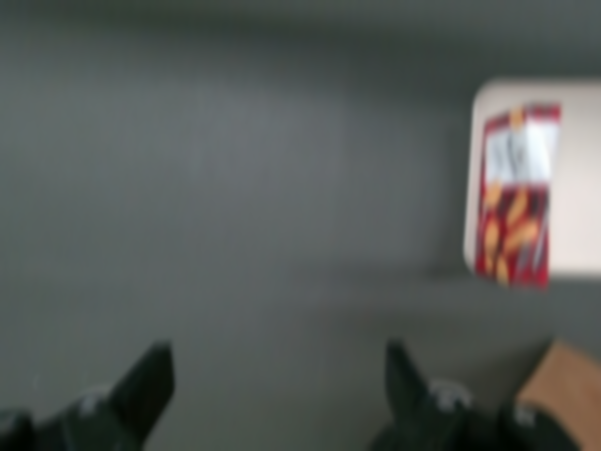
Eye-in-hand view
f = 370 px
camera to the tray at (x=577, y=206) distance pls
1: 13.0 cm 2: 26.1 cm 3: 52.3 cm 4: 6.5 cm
3

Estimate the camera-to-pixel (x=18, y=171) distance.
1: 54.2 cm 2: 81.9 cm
1

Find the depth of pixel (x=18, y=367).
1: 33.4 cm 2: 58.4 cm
2

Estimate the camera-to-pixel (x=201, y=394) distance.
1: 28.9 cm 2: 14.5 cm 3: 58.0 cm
3

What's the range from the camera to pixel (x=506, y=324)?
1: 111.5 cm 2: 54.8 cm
2

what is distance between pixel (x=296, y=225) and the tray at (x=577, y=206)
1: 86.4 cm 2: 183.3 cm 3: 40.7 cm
3

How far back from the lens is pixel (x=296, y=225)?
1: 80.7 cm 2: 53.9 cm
2

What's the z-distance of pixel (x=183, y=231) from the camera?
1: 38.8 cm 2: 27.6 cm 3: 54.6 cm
3

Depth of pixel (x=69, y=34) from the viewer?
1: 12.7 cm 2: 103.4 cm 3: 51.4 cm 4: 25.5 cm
3

